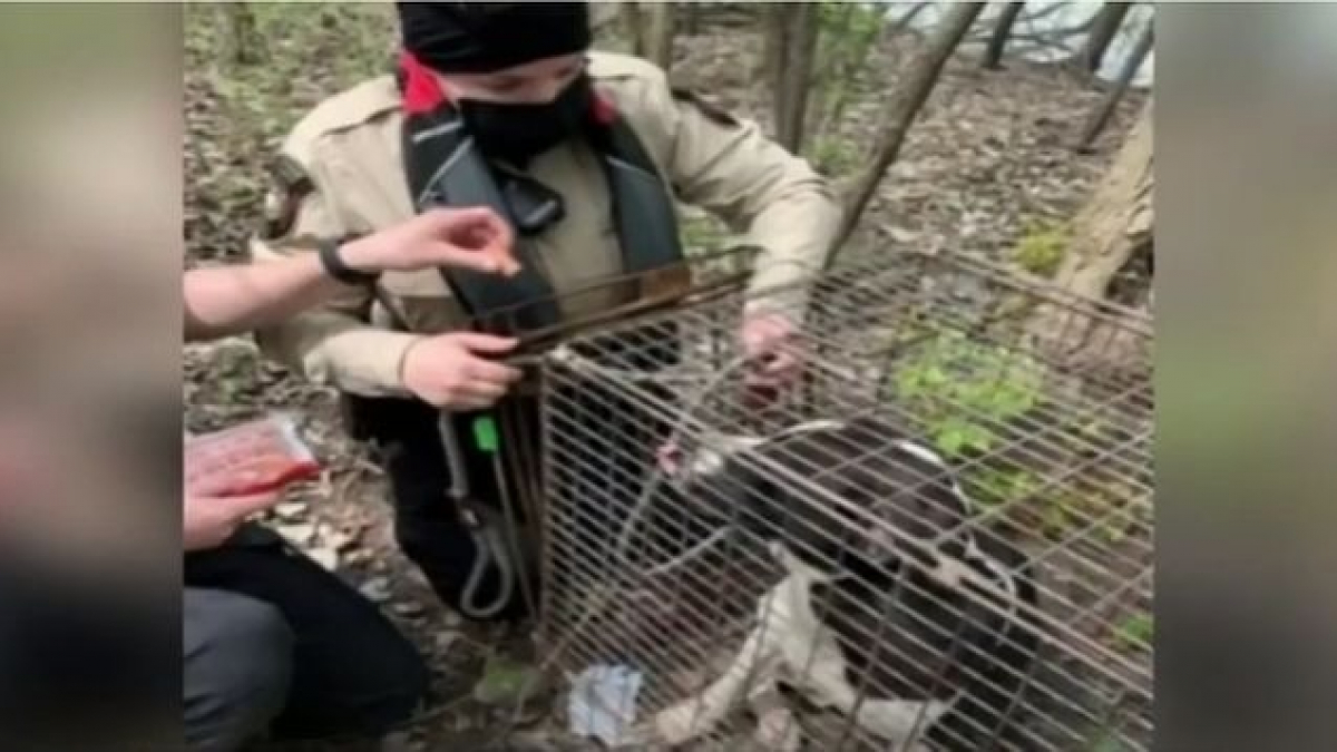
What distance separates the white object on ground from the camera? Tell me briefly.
Estimated at 3.7m.

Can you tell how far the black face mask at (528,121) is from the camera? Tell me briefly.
3.6m or so.

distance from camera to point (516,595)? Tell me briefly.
I'd estimate 3.9m.

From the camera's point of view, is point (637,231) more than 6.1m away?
no

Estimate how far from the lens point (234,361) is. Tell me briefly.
Somewhere near 4.4m.

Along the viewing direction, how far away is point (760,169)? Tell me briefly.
Point (760,169) sits about 3.9m away.

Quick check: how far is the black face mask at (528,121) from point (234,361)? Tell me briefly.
approx 1.0m

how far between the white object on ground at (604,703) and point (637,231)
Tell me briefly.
I get 0.7m.

